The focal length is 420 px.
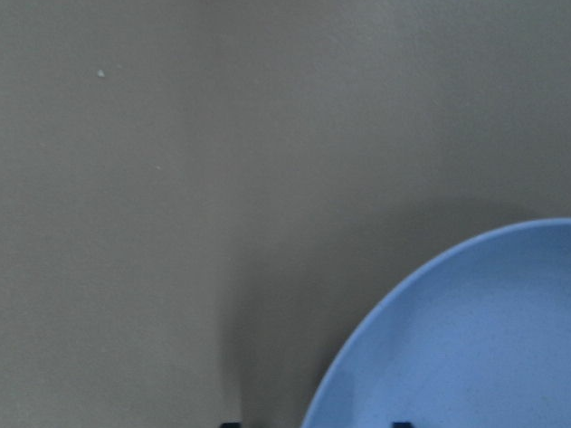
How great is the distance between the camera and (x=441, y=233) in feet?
0.589

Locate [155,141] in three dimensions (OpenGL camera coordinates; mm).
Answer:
(-50, 28, -163)

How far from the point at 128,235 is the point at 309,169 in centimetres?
7.5

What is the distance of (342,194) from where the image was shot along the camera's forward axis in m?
0.174

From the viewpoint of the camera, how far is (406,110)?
183 millimetres

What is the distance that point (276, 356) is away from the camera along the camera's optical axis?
0.163 metres

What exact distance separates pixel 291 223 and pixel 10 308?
0.106 meters

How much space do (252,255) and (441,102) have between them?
0.350 ft

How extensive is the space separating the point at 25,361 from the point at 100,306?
0.031 m

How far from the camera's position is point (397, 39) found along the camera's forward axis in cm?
18.5

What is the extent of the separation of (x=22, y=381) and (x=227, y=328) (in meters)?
0.073

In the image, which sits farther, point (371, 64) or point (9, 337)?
point (371, 64)

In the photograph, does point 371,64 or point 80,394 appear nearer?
point 80,394

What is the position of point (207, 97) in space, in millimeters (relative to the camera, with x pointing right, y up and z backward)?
(-31, 47, -168)

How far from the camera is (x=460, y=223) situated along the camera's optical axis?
0.596 feet

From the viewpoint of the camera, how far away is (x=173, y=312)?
158 mm

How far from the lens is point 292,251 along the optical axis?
6.61 inches

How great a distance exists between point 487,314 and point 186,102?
14.8cm

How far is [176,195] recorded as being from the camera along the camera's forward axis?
0.162 m

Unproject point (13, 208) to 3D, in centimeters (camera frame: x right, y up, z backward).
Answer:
(-9.9, 0.2, -15.2)

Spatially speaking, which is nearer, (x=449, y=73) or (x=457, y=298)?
(x=457, y=298)
